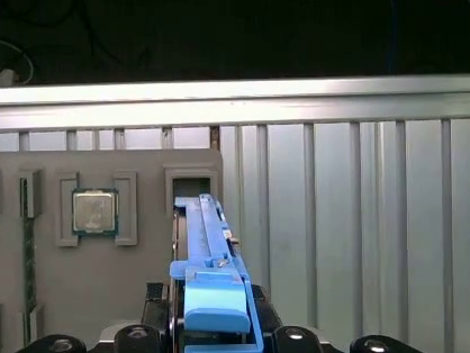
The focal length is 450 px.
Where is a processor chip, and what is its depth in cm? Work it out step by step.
Location: (95, 205)
Edges: (95, 190), (95, 234)
Size in pixels = 234 - 190 = 44 px
Physical size ~ 3.5 cm
Distance = focal length * physical size / size in pixels = 450 * 3.5 / 44 = 35.8 cm
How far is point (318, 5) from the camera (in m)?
1.212
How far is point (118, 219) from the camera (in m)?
0.352
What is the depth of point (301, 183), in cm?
37.4
